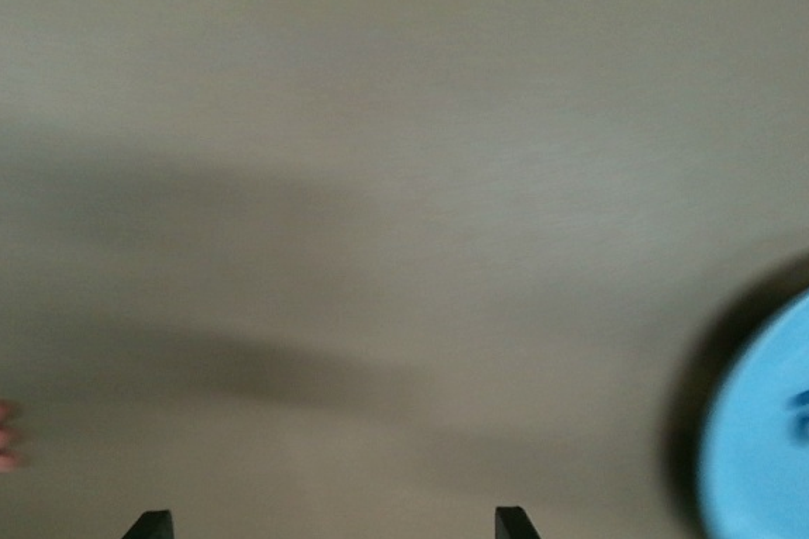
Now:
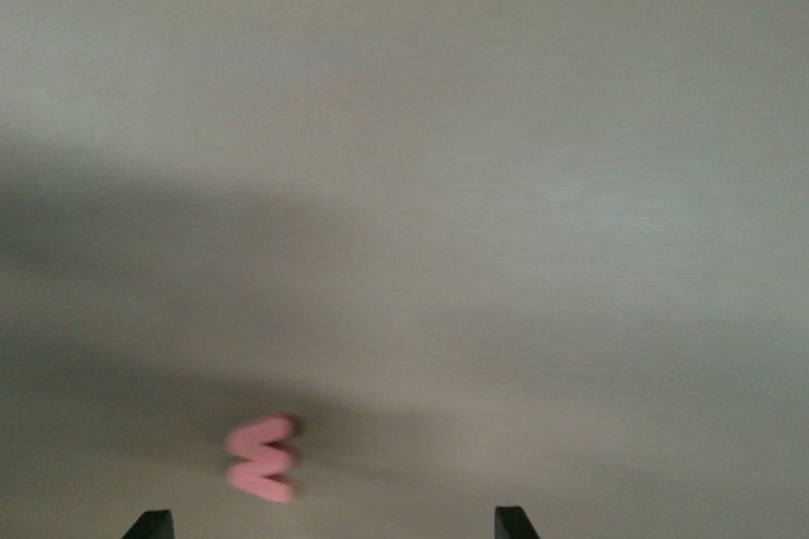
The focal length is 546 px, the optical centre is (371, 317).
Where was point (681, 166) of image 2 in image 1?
[295, 185]
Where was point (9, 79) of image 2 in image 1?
out of view
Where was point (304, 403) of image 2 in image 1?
[14, 390]
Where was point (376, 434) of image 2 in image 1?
[78, 413]
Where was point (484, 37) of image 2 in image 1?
[114, 87]
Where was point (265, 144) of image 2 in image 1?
out of view
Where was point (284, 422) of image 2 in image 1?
out of view
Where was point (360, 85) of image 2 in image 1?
[17, 131]
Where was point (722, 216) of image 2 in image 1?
[336, 224]
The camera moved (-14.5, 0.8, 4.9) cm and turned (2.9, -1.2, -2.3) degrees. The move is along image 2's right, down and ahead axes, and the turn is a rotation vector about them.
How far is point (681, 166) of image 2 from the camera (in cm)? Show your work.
In image 1: (295, 185)
Lens distortion: small
Corrected for the turn = (295, 185) rotated by (-2.9, 1.2, 2.3) degrees = (312, 212)
Parallax in x = 312 − 681 = -369 px
Pixels from centre = 312 − 371 = -59 px
Depth = (focal length × move right − pixels from centre × move ahead) ÷ parallax = (546 × (-14.5) − (-59) × 4.9) ÷ (-369) = (-7917 − (-289.1)) ÷ (-369) = -7627.9 ÷ (-369) = 20.7 cm
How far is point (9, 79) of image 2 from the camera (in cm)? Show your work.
In image 1: out of view, so can't triangulate
Depth by eye ≈ 19.7 cm
